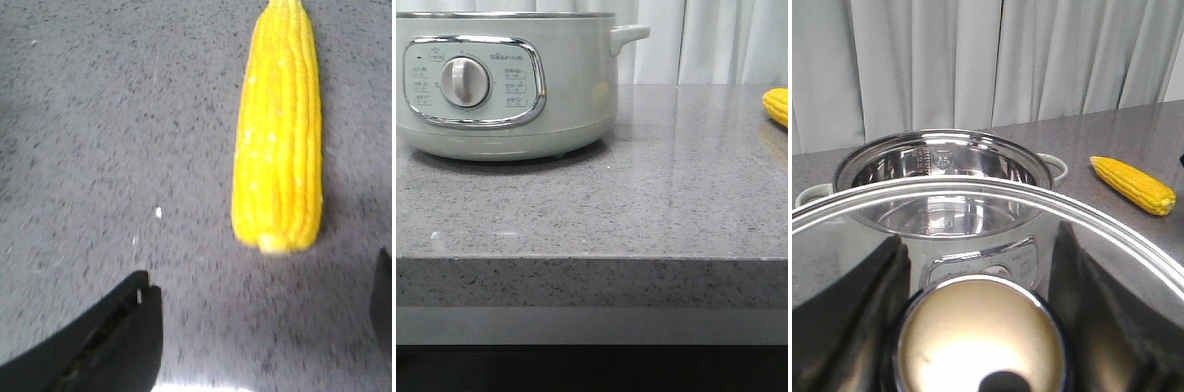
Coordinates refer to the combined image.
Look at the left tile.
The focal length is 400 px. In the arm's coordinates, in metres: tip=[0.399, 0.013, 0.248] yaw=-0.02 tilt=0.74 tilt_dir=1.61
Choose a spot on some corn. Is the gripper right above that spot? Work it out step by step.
Corn: pixel (278, 139)
Spot straight below the gripper: (278, 321)
Gap right in the picture ≈ 0.005 m
Gap up in the picture ≈ 0.093 m
Picture right, in the arm's axes = (cos(yaw), sin(yaw)) = (cos(-0.02), sin(-0.02)) = (1.000, -0.020)
Picture up, in the arm's axes = (-sin(yaw), cos(yaw)) = (0.020, 1.000)
Move = gap right * picture right + gap up * picture up = 0.005 * (1.000, -0.020) + 0.093 * (0.020, 1.000) = (0.007, 0.093) m
Goal = tip + move = (0.399, 0.013) + (0.007, 0.093) = (0.406, 0.106) m
Distance to move = sqrt(0.007^2 + 0.093^2) = 0.093 m
Lined up (within 0.02 m)? 0.093 >= 0.02, so no
